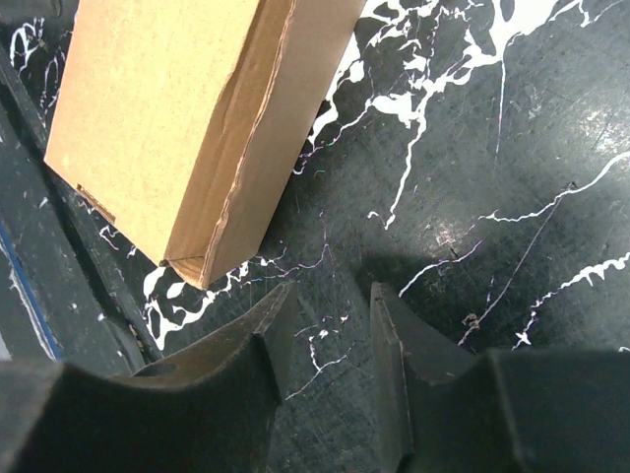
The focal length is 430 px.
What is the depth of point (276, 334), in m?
0.116
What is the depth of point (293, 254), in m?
0.195
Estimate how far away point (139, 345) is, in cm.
26.0
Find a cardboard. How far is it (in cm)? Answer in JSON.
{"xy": [197, 78], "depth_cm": 14.5}
